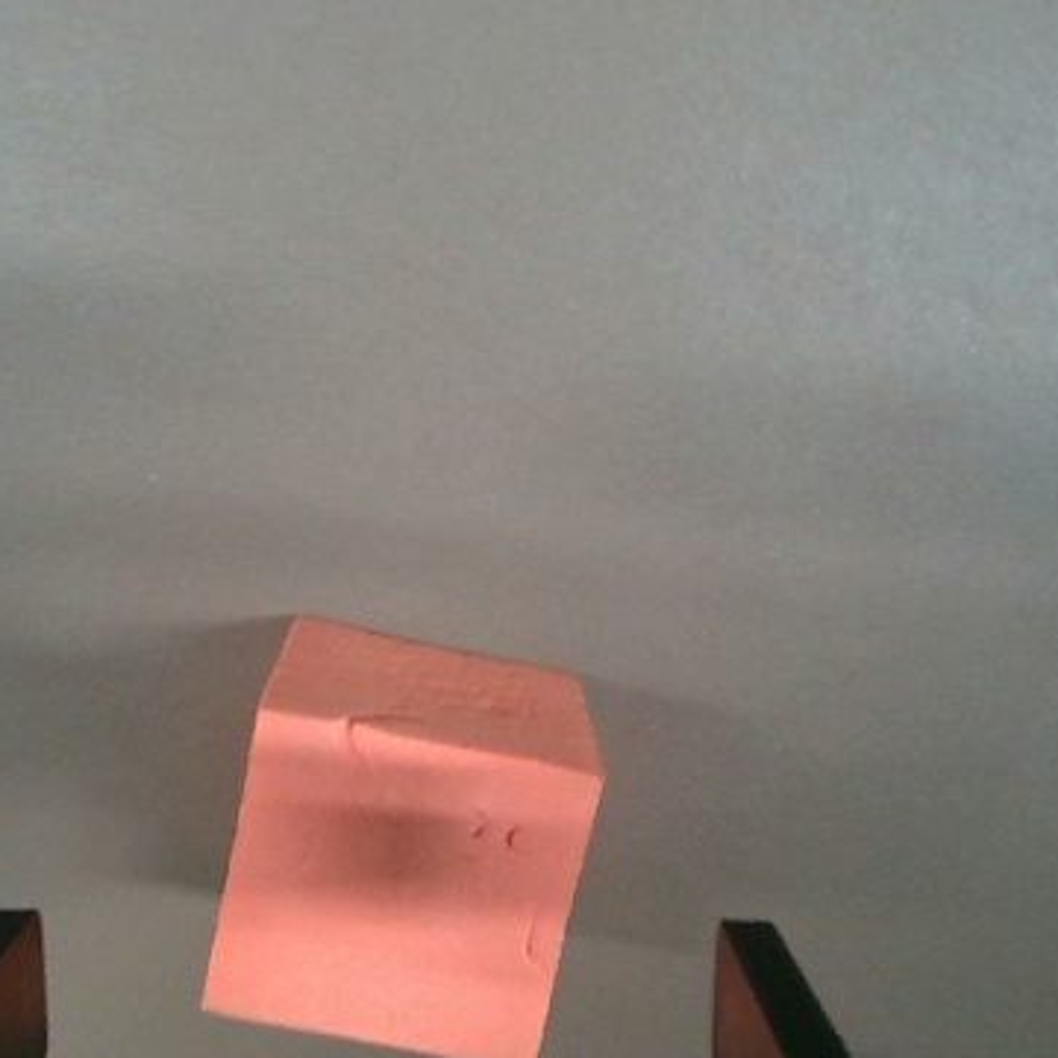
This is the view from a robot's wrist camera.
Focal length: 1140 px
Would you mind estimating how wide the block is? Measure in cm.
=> 6.0 cm
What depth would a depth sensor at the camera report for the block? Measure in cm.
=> 19.7 cm
